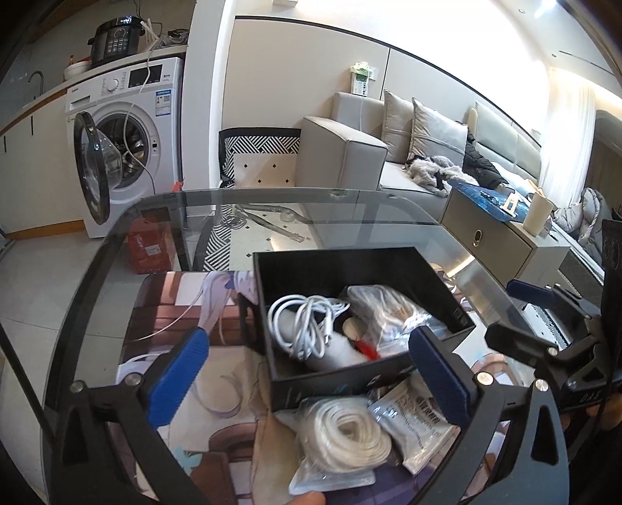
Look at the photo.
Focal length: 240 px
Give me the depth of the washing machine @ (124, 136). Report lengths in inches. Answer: roughly 26.8 in
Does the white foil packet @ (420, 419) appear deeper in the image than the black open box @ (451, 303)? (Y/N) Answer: N
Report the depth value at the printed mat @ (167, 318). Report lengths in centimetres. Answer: roughly 21.7 cm
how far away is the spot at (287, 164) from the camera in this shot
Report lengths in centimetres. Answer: roughly 154.3 cm
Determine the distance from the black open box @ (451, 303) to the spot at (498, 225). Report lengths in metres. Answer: roughly 0.641 m
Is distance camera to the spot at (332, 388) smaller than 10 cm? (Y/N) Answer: N
